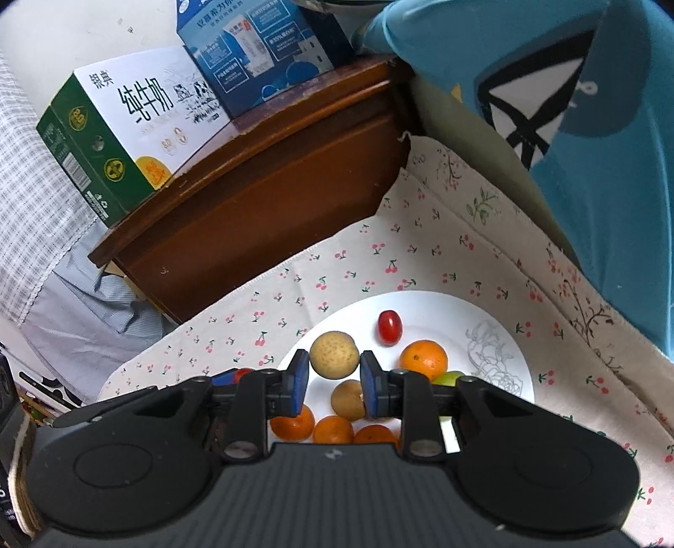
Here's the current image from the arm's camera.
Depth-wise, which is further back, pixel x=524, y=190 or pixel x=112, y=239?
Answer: pixel x=112, y=239
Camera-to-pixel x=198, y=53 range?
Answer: 430 mm
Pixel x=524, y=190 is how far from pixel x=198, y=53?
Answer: 592 mm
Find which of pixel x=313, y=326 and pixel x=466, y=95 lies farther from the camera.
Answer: pixel x=313, y=326
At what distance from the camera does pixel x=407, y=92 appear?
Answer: 296 mm
